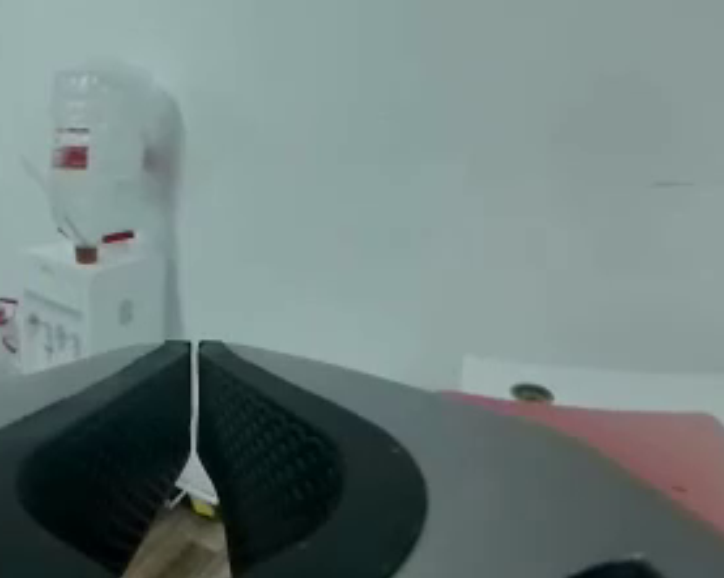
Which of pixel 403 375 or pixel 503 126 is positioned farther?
pixel 403 375

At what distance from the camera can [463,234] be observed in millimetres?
880

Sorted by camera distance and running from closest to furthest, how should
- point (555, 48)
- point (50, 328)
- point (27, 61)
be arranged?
point (555, 48), point (50, 328), point (27, 61)

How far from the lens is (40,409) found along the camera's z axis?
65 mm

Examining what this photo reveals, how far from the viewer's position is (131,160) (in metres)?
0.86

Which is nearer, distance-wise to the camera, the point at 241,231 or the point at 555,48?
the point at 555,48

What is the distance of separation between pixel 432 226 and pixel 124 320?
772mm

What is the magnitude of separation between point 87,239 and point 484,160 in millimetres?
932

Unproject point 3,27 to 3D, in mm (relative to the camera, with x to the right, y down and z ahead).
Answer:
(-1461, -1021, 925)

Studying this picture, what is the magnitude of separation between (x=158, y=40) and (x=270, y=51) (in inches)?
14.96

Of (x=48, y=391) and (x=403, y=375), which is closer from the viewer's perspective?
(x=48, y=391)

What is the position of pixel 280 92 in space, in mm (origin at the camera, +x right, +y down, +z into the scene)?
(-174, -463, 860)

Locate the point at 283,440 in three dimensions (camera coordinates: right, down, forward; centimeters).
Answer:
(-1.5, 3.3, 8.7)

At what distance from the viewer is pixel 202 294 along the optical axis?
103.3cm

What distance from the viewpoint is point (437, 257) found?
90.2cm

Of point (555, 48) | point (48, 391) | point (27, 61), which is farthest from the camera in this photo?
point (27, 61)

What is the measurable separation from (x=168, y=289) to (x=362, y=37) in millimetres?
849

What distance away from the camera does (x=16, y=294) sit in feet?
4.01

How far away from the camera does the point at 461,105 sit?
32.05 inches

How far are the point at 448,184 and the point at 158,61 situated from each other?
0.85 metres

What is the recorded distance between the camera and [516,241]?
34.12 inches

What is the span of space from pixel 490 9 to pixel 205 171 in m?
0.80

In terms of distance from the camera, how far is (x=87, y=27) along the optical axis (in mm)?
878
